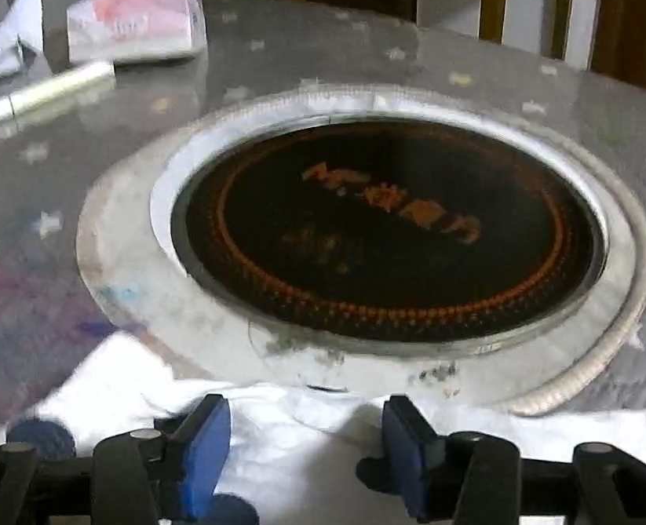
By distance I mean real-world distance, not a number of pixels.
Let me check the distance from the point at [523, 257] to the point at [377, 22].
44.4 centimeters
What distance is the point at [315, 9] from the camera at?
67.2 centimeters
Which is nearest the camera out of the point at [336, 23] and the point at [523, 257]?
The point at [523, 257]
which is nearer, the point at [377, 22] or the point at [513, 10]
The point at [377, 22]
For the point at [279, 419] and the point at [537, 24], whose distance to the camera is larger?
The point at [537, 24]
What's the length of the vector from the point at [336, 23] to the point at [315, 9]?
6.9 centimeters
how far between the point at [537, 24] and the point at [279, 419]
228.2 centimeters
